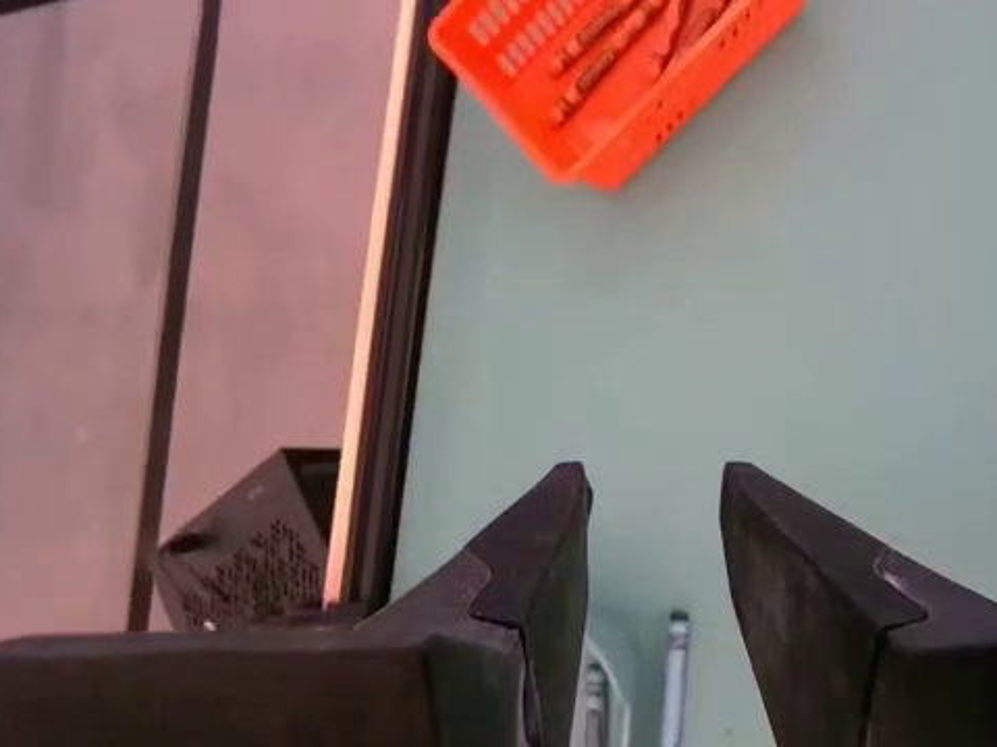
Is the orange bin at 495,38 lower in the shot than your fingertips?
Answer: No.
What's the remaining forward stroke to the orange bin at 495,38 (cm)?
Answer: 28.3 cm along the approach axis.
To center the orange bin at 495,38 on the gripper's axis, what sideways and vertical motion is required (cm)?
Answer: Move 6.1 cm to the left and 10.2 cm up to align with the orange bin at 495,38.
